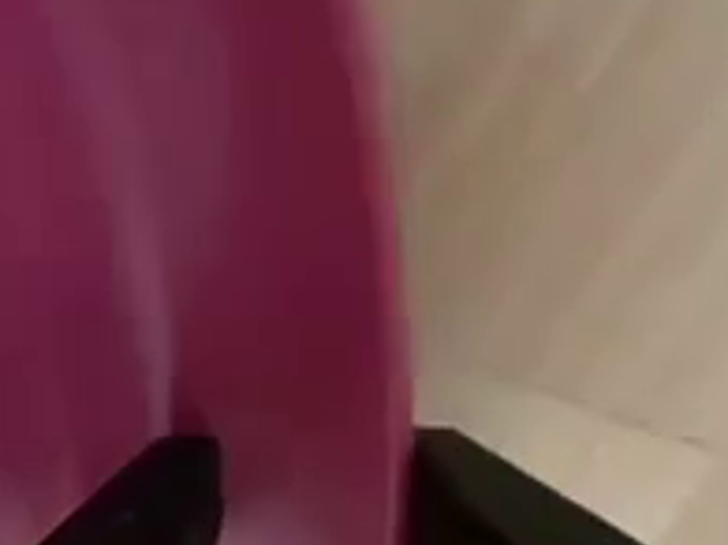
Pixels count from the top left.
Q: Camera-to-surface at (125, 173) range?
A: Roughly 10.6 cm
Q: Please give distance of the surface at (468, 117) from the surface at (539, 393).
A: Roughly 2.5 cm
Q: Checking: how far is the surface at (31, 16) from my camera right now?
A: Roughly 10.1 cm
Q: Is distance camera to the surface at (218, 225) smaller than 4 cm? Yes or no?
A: No
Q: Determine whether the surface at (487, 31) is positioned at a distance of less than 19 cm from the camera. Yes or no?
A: Yes
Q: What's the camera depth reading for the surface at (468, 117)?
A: Roughly 8.9 cm
